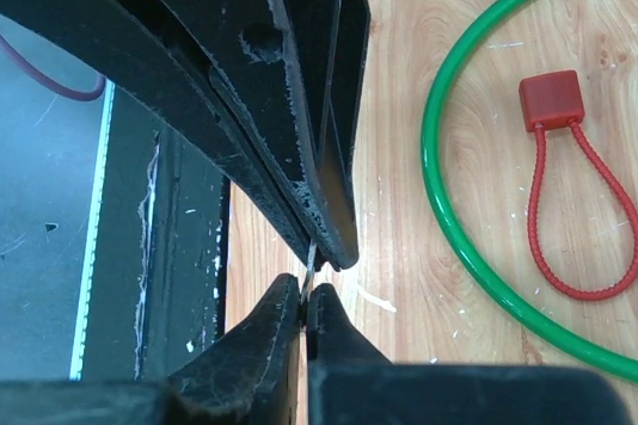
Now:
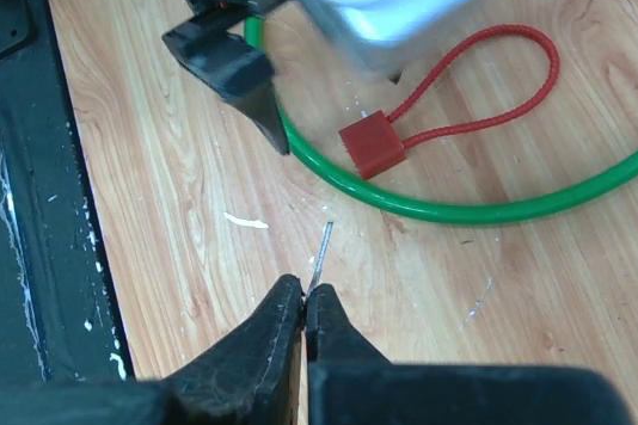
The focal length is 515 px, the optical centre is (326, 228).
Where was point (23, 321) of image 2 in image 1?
[131, 321]
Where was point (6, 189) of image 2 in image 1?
[151, 189]
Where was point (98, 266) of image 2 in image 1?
[215, 292]
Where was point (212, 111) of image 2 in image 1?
[369, 175]
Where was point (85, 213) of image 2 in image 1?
[217, 235]
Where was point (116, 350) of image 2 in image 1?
hidden
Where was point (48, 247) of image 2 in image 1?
[174, 257]
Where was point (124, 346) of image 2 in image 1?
hidden
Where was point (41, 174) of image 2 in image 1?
[186, 185]
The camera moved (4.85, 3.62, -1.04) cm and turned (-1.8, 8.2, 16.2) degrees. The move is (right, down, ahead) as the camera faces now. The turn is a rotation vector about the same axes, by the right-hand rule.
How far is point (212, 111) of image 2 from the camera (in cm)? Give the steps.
In image 1: (369, 175)
Lens distortion: small
With the camera's turn undone = (369, 175) rotated by (1.8, -8.2, -16.2) degrees = (277, 159)
Disparity in x = 277 - 212 = 65 px
Pixels from centre = 277 - 326 = -49 px
Depth = (focal length × move right - pixels from centre × move ahead) / disparity = (515 × 4.85 - (-49) × (-1.04)) / 65 = (2497.75 - 50.96) / 65 = 2446.79 / 65 = 37.6 cm
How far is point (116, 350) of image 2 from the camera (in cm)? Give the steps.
In image 1: hidden, so can't triangulate
Estimated depth ≈ 36.1 cm
